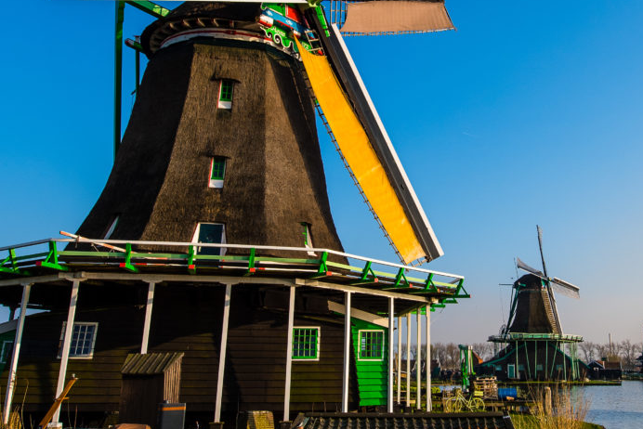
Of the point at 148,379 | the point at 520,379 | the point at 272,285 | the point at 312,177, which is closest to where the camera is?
the point at 148,379

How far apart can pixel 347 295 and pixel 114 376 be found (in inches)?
246

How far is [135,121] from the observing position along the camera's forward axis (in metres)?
23.0

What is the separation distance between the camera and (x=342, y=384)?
20.2 m

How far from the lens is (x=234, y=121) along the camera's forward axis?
21623 mm

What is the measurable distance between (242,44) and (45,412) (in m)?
11.7

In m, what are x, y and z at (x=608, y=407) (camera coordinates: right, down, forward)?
(20.59, 13.95, 47.96)

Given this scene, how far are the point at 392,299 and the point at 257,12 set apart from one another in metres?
10.0

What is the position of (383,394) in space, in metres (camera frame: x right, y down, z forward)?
(1.99, 5.52, 21.81)

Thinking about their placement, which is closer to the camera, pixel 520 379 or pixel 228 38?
pixel 228 38

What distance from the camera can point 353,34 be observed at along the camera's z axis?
79.5 feet

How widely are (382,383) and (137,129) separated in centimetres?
1094

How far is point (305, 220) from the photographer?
21.4 meters

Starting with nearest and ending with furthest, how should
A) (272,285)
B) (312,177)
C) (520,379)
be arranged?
(272,285) < (312,177) < (520,379)

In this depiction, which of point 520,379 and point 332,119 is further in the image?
point 520,379

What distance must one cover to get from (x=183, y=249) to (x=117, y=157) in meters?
4.87

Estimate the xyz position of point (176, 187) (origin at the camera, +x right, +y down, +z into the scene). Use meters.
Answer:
(-3.98, -0.83, 20.70)

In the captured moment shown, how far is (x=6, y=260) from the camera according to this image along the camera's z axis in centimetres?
1905

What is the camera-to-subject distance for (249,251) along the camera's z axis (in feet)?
63.0

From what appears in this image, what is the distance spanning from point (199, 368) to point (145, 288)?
2566mm

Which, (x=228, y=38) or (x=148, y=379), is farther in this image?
(x=228, y=38)

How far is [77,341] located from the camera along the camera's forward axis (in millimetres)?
20006

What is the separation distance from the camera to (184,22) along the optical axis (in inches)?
890
